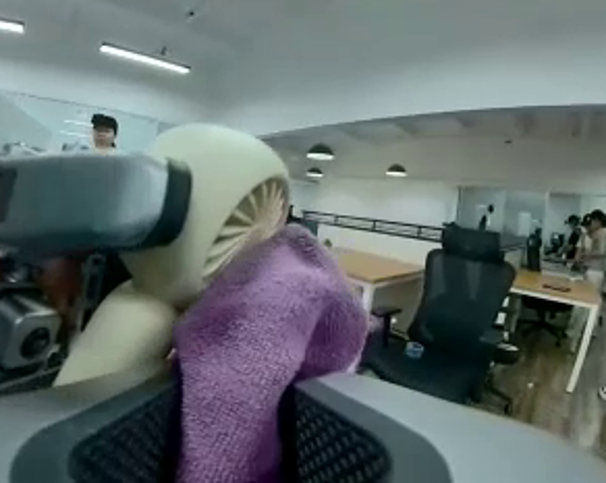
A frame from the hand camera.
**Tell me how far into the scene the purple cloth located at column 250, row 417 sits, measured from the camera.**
80 mm.

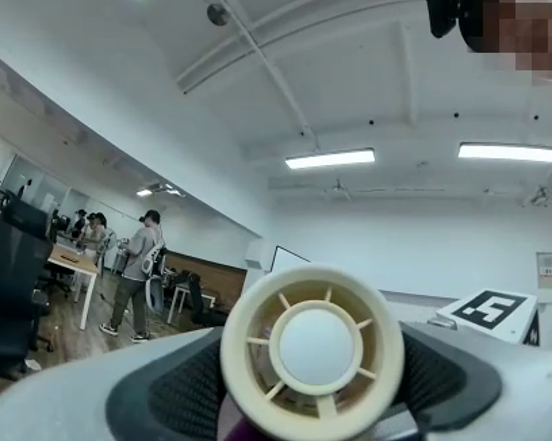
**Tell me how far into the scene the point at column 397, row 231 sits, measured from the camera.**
3020 mm.

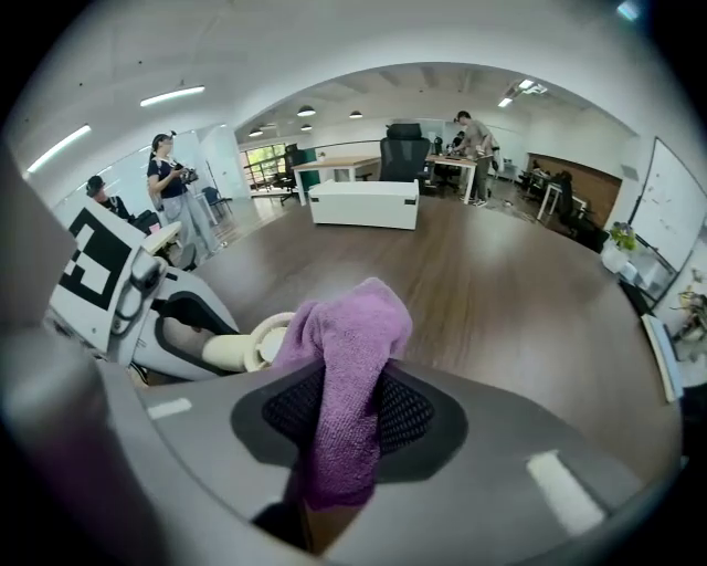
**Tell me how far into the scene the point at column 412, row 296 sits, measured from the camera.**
211 mm.

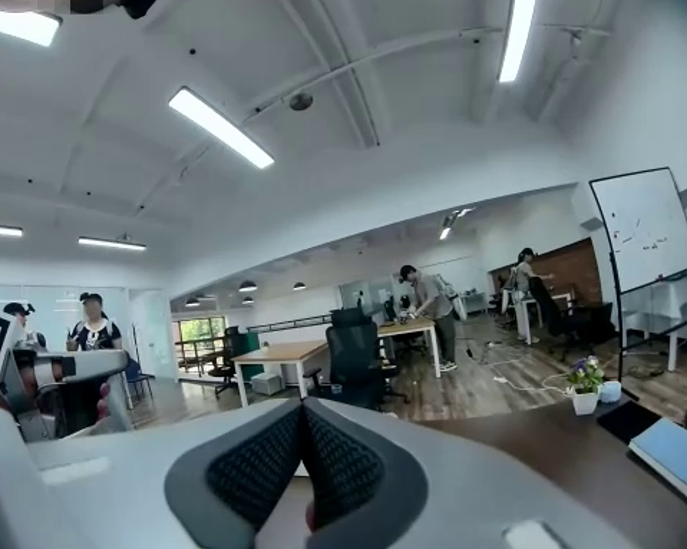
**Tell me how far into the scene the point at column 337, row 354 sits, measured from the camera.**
1984 mm.

